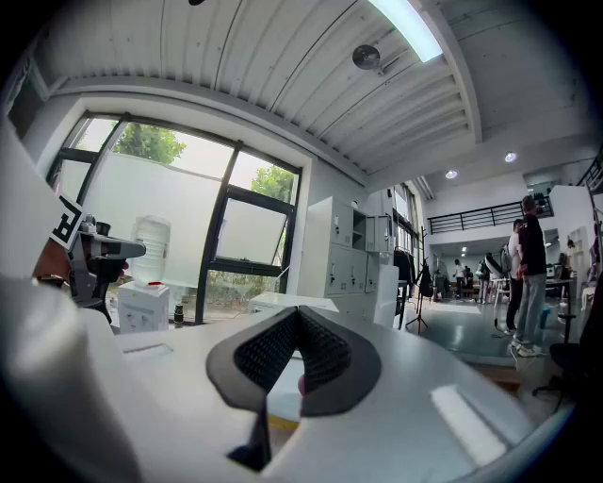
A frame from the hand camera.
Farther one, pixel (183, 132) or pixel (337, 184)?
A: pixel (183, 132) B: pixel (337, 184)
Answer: B
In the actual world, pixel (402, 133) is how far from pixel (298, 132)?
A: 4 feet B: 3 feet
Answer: A
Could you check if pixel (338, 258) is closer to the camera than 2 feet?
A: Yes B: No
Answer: B
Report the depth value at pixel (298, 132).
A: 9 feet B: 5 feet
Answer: B
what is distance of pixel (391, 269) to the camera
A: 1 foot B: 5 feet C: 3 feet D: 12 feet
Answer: B
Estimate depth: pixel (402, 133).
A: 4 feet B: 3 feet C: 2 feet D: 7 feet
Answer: A
